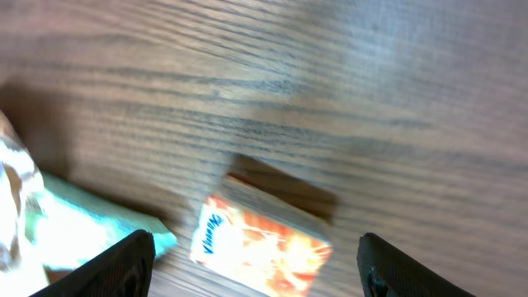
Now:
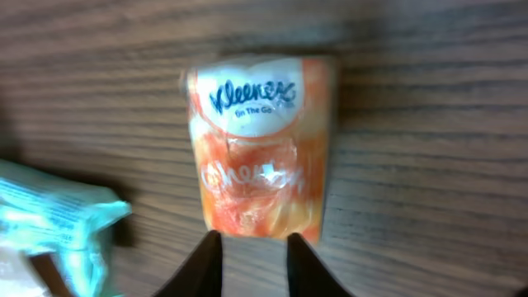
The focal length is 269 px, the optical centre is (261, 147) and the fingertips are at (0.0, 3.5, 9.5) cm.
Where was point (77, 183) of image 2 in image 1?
[129, 210]
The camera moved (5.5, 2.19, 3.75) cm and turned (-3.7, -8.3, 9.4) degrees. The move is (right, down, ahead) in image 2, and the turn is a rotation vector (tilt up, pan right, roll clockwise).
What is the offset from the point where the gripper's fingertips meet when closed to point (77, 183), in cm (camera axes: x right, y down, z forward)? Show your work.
In image 1: (129, 210)
Lens distortion: small
Without the rotation = (129, 210) rotated by (3.7, 8.3, -9.4) degrees = (185, 205)
Parallax in x = 185 - 77 = 108 px
Pixels from centre = 185 - 261 = -76 px
Depth = (focal length * move right - pixels from centre * move ahead) / parallax = (269 * 5.5 - (-76) * 3.75) / 108 = (1479.5 - (-285)) / 108 = 1764.5 / 108 = 16.3 cm
Right of the camera ≈ -11.3 cm
Down from the camera ≈ 2.2 cm
From the fingertips = (right, down, depth) - fingertips = (-11.3, 2.2, 16.3) - (0.0, 3.5, 9.5) = (-11.3, -1.3, 6.8) cm
Between the fingers? no
